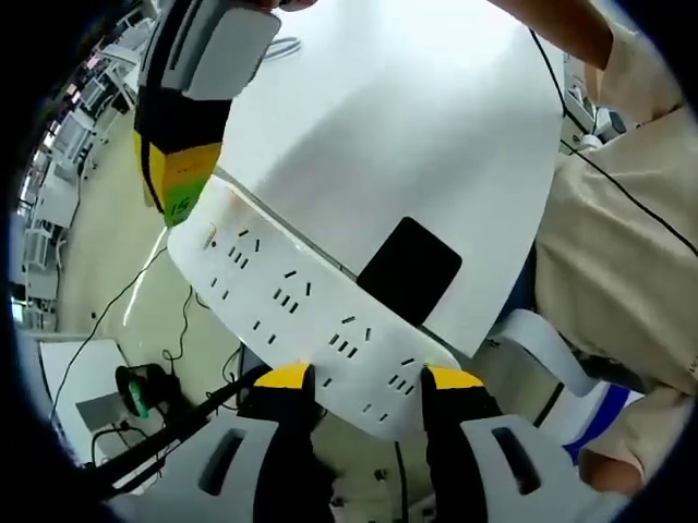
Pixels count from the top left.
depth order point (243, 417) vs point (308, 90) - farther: point (308, 90)
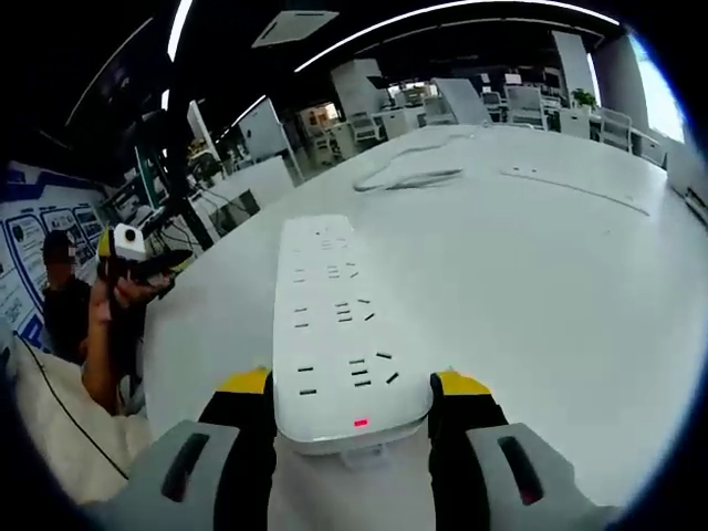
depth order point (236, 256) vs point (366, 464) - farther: point (236, 256)
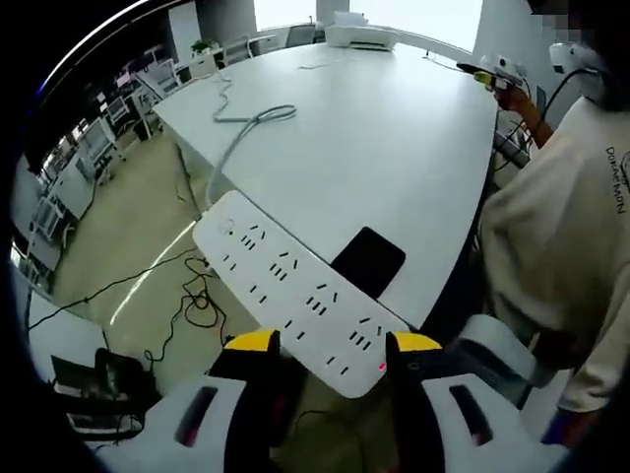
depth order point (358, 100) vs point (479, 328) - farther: point (358, 100)
